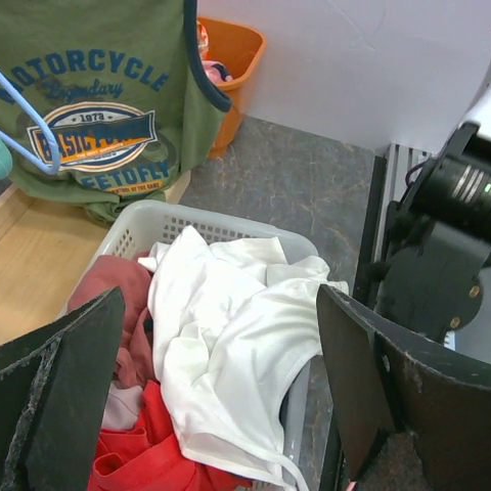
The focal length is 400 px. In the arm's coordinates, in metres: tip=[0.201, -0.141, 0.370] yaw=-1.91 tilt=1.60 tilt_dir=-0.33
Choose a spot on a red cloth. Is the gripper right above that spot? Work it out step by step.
Red cloth: at (139, 459)
Where the gripper would land: (207, 462)
Error right in the picture ≈ -0.052 m
Error up in the picture ≈ -0.006 m
Picture right, in the arm's axes = (cos(yaw), sin(yaw)) = (cos(-1.91), sin(-1.91)) = (-0.333, -0.943)
Picture up, in the arm's axes = (-sin(yaw), cos(yaw)) = (0.943, -0.333)
Move = error right × picture right + error up × picture up = -0.052 × (-0.333, -0.943) + (-0.006) × (0.943, -0.333) = (0.012, 0.051) m
Target = tip + move = (0.201, -0.141) + (0.012, 0.051) = (0.213, -0.090) m
Distance to move = √(0.012² + 0.051²) = 0.052 m
Lined up (within 0.02 m)? 0.052 ≥ 0.02, so no
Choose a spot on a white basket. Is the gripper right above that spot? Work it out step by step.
White basket: at (148, 222)
Where the gripper would land: (207, 462)
Error right in the picture ≈ -0.089 m
Error up in the picture ≈ 0.306 m
Picture right, in the arm's axes = (cos(yaw), sin(yaw)) = (cos(-1.91), sin(-1.91)) = (-0.333, -0.943)
Picture up, in the arm's axes = (-sin(yaw), cos(yaw)) = (0.943, -0.333)
Move = error right × picture right + error up × picture up = -0.089 × (-0.333, -0.943) + 0.306 × (0.943, -0.333) = (0.318, -0.018) m
Target = tip + move = (0.201, -0.141) + (0.318, -0.018) = (0.519, -0.159) m
Distance to move = √(0.318² + (-0.018)²) = 0.319 m
Lined up (within 0.02 m)? 0.319 ≥ 0.02, so no
